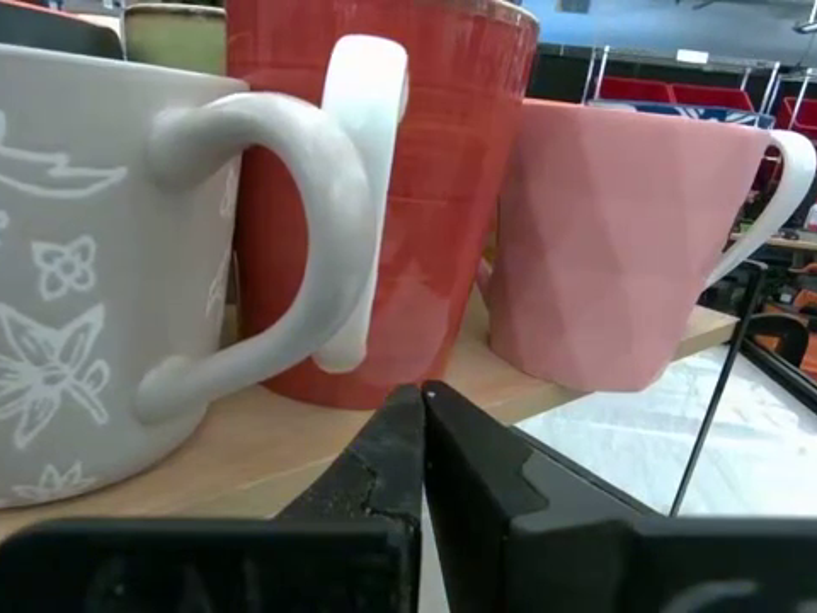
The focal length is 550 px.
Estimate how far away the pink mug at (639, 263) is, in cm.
19.4
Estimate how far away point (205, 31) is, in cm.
20.3
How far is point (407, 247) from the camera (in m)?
0.155
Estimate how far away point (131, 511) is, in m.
0.119
